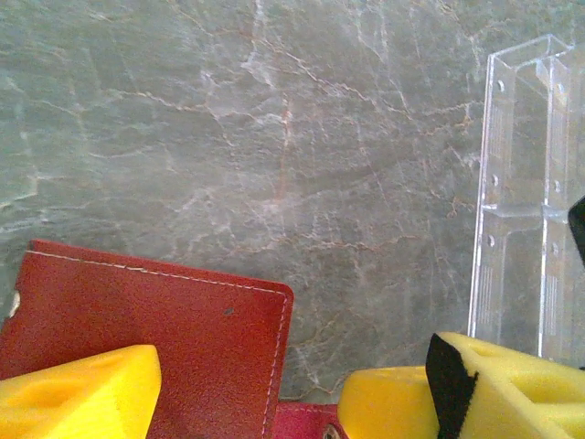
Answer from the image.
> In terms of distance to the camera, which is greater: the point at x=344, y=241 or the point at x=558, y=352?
the point at x=558, y=352
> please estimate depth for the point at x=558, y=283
25.1 cm
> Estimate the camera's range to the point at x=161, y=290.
10.5 cm
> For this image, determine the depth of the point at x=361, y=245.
16.0 cm
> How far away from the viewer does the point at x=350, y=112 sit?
16.2 cm
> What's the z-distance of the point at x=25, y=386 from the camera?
7.0 cm
